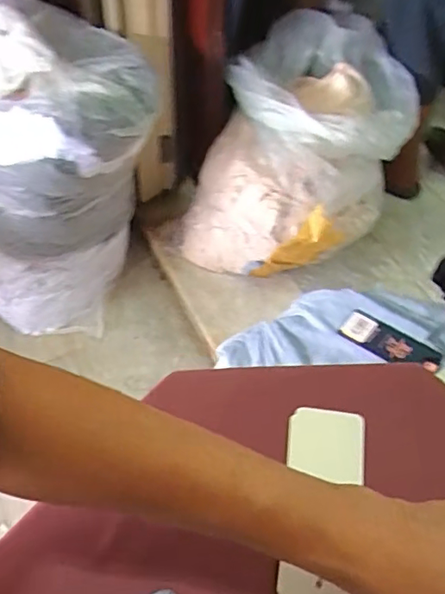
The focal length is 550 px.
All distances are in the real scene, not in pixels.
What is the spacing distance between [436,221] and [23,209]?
4.313 ft

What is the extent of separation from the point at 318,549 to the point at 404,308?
0.506 m

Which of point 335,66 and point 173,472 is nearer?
point 173,472

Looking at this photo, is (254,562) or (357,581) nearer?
(357,581)

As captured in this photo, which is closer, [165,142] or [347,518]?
[347,518]

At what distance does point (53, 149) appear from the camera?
105.9cm

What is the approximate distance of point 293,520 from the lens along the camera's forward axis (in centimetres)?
25.3

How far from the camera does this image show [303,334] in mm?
693

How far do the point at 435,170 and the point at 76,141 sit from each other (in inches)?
48.92

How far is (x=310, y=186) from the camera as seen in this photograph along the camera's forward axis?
4.218 ft

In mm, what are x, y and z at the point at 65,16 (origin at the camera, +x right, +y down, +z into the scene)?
(-350, -625, 1254)

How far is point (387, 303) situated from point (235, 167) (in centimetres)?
73.2

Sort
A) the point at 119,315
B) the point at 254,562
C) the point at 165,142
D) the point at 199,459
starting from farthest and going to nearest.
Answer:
the point at 165,142 > the point at 119,315 > the point at 254,562 > the point at 199,459

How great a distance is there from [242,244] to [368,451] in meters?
1.036

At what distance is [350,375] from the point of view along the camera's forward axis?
15.85 inches

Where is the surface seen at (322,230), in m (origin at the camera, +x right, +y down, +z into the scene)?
(0.226, -0.151, 1.261)

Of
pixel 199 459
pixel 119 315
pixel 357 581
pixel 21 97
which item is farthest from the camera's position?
pixel 119 315

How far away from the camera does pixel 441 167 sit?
1.813 meters

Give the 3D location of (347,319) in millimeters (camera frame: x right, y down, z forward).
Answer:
(156, 28, 693)

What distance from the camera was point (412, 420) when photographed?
1.262 feet

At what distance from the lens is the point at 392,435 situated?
1.269 feet

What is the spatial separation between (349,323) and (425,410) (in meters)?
0.305

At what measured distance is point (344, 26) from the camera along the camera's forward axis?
1426 millimetres
